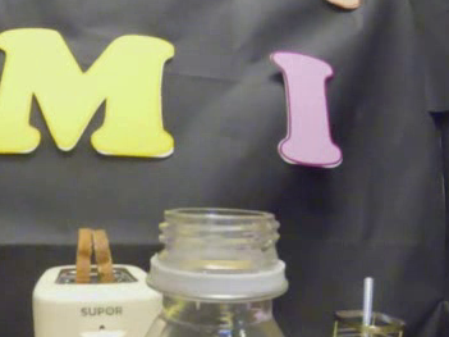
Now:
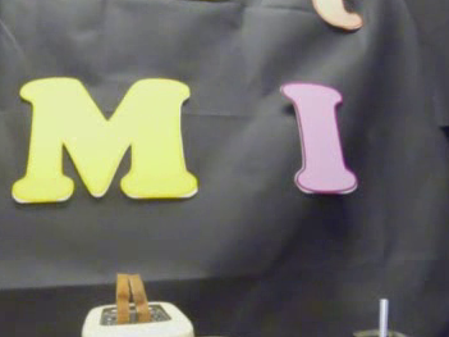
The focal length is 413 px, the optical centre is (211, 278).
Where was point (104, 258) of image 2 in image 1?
[67, 216]
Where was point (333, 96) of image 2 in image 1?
[324, 69]
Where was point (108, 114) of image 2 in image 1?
[84, 67]
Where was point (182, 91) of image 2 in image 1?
[166, 50]
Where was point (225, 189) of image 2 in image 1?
[203, 152]
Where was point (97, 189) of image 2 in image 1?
[66, 142]
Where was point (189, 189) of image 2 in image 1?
[165, 148]
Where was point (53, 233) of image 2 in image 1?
[14, 188]
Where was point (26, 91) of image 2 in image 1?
[1, 40]
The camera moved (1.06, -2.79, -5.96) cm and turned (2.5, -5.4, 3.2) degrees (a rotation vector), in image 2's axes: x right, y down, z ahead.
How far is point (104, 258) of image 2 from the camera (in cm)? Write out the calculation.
Match in image 1: (67, 216)
Lens distortion: too large to triangulate
Depth by eye ≈ 64.2 cm
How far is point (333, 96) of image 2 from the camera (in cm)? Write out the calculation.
Match in image 1: (324, 69)
Lens distortion: too large to triangulate
Depth by eye ≈ 81.1 cm
